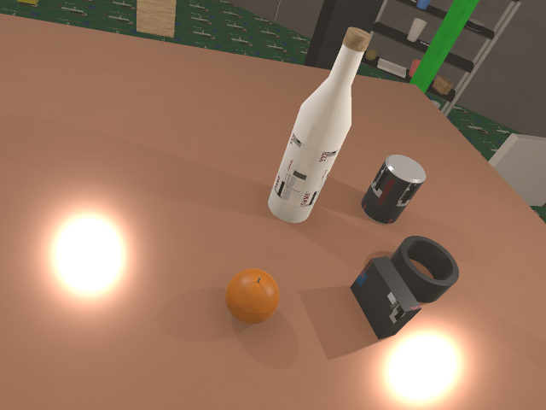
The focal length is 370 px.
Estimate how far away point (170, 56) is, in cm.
92.8
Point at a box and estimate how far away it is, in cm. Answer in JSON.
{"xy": [384, 297], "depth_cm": 48.0}
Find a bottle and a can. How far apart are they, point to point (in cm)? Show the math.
Bottle: at (317, 135), depth ≈ 49.9 cm
Can: at (392, 189), depth ≈ 61.9 cm
Gap across the image ≈ 15.7 cm
Depth gap = 61.9 − 49.9 = 12.0 cm
Straight-line distance = √(gap across the image² + depth gap²) = √(15.7² + 12.0²) = 19.8 cm
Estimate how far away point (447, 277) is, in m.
0.571
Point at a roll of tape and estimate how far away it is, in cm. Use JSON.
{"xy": [431, 262], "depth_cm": 61.1}
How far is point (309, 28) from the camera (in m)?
3.378
